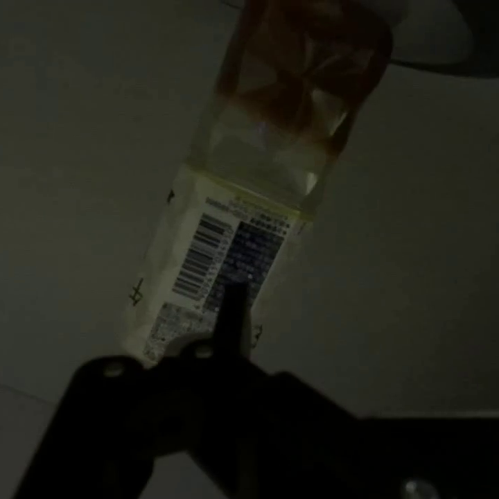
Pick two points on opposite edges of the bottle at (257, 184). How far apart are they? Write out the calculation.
Actual size ~ 5.9 cm
Endpoints: (185, 156), (317, 207)
Apparent size = sqrt((317 - 185)**2 + (207 - 156)**2) = 142 px
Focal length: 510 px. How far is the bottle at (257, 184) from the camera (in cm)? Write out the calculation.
Distance from the camera = focal length * actual size / apparent size = 510 * 5.9 / 142 = 21.2 cm
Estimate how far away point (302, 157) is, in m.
0.218
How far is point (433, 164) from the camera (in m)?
0.404
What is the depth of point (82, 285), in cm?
39.7
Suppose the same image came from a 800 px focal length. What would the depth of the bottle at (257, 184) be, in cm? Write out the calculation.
Distance from the camera = focal length * actual size / apparent size = 800 * 5.9 / 142 = 33.2 cm
